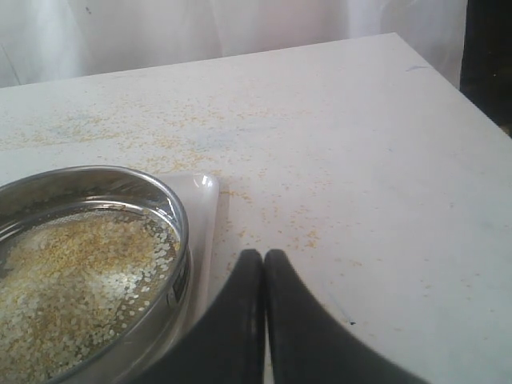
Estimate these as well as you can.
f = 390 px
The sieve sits 0.283 meters from the gripper's fingertips.
